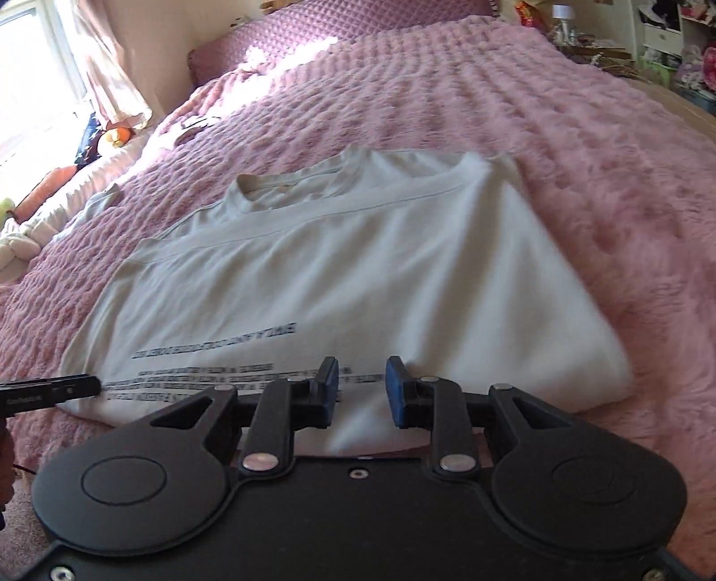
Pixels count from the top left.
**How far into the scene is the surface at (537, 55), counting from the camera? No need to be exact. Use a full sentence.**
From the lens, the surface at (537, 55) is about 30 in away.

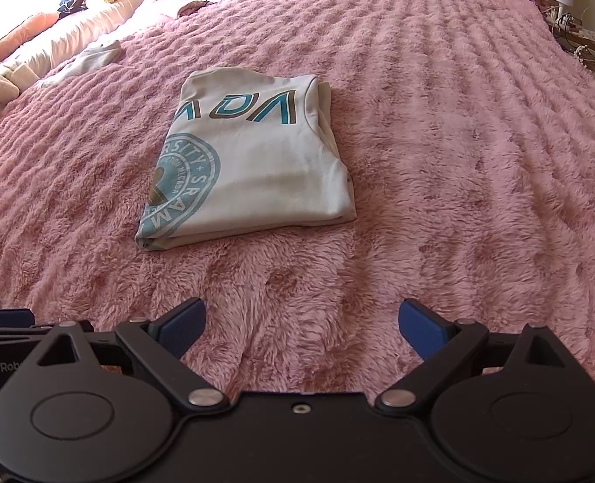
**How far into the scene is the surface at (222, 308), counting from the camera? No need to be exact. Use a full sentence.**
From the lens, the surface at (222, 308) is about 12 in away.

